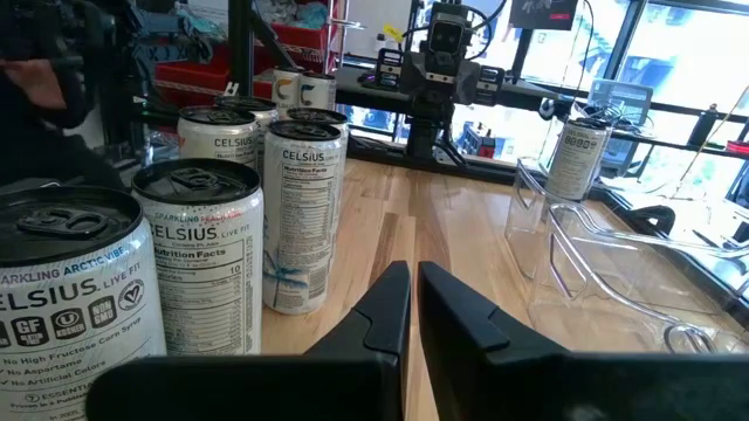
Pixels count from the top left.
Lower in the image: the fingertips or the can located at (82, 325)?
The can located at (82, 325).
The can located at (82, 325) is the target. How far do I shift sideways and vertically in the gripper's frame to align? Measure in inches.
Left by 4.3 in, then down by 0.9 in.
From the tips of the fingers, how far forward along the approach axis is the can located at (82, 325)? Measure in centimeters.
0.7 cm.
